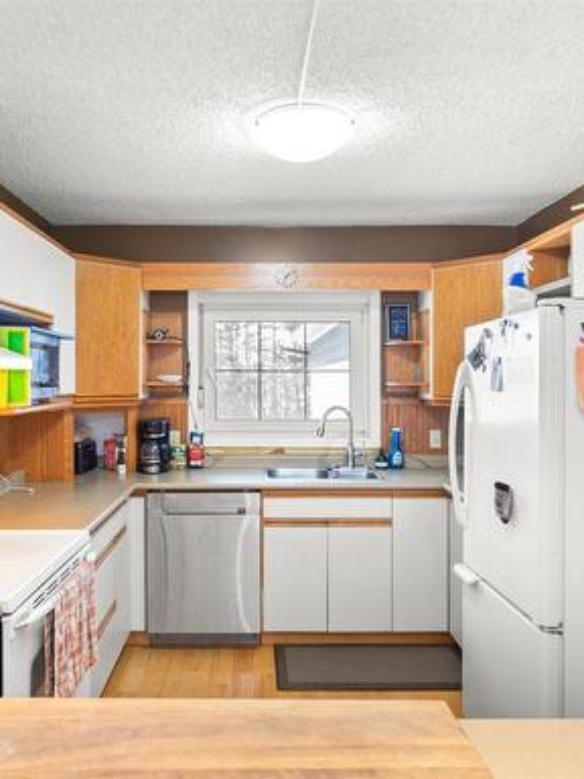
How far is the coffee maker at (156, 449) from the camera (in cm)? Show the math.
Edge pixels: (154, 418), (154, 474)
Real span ≈ 32.2 cm
Apparent span = 474 − 418 = 56 px
Focal length ≈ 630 px
Depth = focal length × real span ÷ apparent span = 630 × 32.2 ÷ 56 = 362.2 cm
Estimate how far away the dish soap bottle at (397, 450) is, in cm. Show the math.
Edge pixels: (396, 426), (396, 469)
Real span ≈ 25.4 cm
Apparent span = 469 − 426 = 43 px
Depth = focal length × real span ÷ apparent span = 630 × 25.4 ÷ 43 = 372.1 cm
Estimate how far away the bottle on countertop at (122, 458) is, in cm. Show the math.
Edge pixels: (121, 434), (121, 477)
Real span ≈ 24.3 cm
Apparent span = 477 − 434 = 43 px
Depth = focal length × real span ÷ apparent span = 630 × 24.3 ÷ 43 = 356.0 cm
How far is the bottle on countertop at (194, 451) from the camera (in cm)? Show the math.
Edge pixels: (196, 430), (196, 468)
Real span ≈ 23.0 cm
Apparent span = 468 − 430 = 38 px
Depth = focal length × real span ÷ apparent span = 630 × 23.0 ÷ 38 = 381.3 cm
